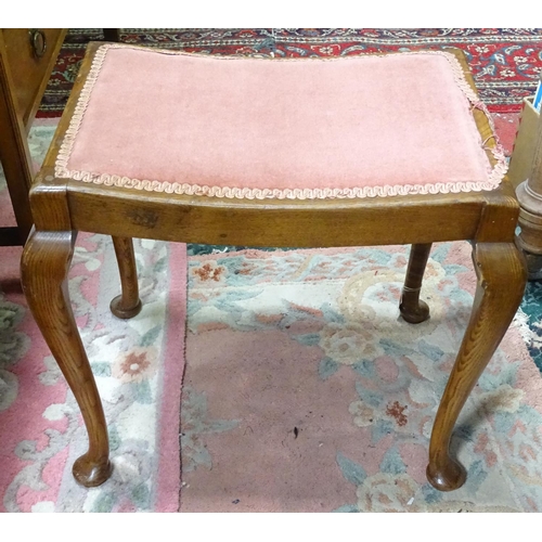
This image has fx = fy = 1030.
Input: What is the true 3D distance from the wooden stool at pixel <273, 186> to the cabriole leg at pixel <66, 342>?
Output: About 30.1 centimetres
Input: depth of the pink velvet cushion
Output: About 117.3 centimetres
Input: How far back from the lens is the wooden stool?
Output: About 109.8 centimetres
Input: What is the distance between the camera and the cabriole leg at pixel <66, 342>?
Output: About 117.6 centimetres
